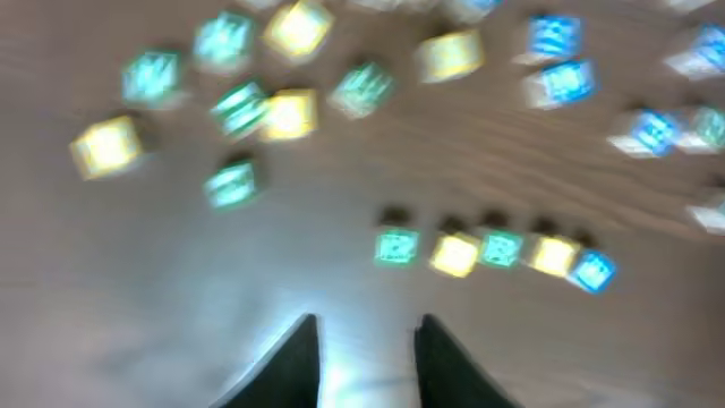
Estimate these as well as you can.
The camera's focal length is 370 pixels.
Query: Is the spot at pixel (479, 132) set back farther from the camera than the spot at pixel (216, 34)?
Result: Yes
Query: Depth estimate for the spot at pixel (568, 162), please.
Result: Around 0.354 meters
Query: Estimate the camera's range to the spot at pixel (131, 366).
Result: Around 0.326 meters
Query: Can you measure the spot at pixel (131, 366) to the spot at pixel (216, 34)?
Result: Around 0.294 meters
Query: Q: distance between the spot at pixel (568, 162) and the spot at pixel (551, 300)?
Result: Around 0.139 meters
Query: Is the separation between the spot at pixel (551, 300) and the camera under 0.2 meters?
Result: No
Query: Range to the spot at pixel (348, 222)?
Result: Around 0.335 meters
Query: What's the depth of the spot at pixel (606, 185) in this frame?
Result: Around 0.362 meters
